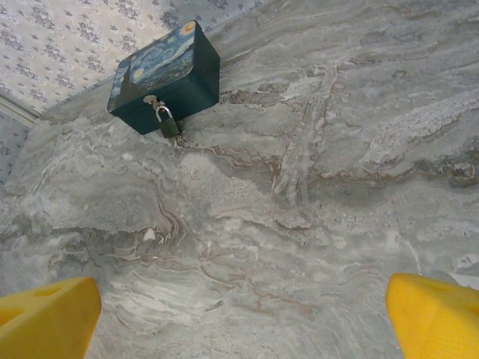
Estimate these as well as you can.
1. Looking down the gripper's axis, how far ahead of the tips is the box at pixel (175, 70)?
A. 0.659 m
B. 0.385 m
B
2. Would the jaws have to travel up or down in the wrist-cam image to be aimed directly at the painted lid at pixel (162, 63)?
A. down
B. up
B
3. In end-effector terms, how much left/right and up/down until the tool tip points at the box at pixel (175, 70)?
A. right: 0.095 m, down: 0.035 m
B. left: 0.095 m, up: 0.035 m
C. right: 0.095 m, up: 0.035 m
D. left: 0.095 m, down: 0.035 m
B
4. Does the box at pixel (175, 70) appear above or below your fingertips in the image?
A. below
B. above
B
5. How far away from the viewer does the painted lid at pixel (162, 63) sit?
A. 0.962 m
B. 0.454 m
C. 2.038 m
B
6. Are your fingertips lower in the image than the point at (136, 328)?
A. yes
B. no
B
